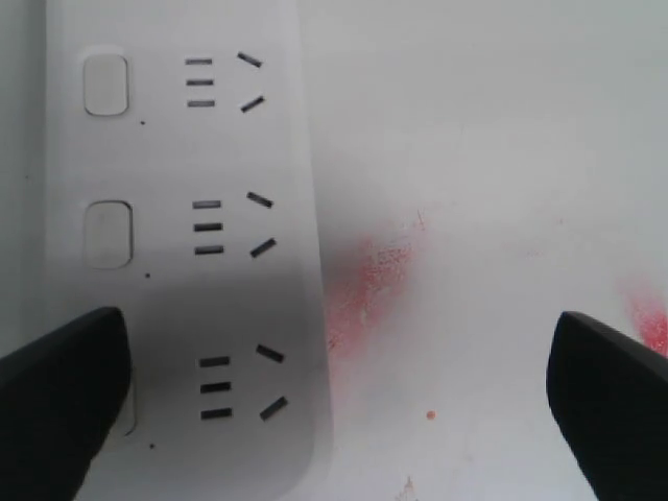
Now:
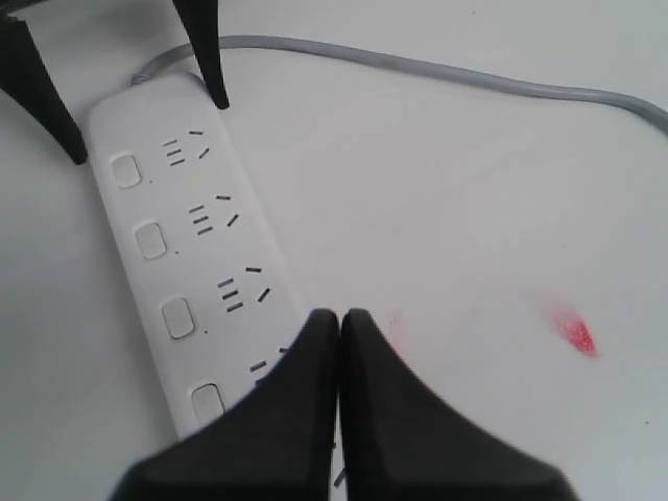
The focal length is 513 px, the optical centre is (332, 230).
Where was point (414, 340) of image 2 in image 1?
[438, 258]
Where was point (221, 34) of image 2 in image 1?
out of view
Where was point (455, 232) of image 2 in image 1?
[548, 134]
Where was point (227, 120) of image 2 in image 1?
out of view
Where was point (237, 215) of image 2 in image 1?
out of view
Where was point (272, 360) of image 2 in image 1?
[232, 205]
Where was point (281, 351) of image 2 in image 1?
[249, 197]
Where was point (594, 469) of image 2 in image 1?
out of view
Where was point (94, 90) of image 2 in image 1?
out of view
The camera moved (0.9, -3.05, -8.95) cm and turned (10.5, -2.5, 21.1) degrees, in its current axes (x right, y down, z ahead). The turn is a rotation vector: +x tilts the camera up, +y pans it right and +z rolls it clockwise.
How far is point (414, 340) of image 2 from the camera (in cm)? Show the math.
In image 1: (438, 258)
Lens distortion: small
Corrected for the turn = (438, 258) rotated by (-10.5, 2.5, -21.1) degrees = (484, 307)
Shift in x = 484 − 414 = 70 px
Pixels from centre = 484 − 332 = 152 px
Depth = (focal length × move right − pixels from centre × move ahead) ÷ shift = (513 × 0.9 − 152 × (-8.95)) ÷ 70 = (461.7 − (-1360.4)) ÷ 70 = 1822.1 ÷ 70 = 26.0 cm
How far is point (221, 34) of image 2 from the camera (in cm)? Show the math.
In image 1: out of view, so can't triangulate
Depth ≈ 34.3 cm
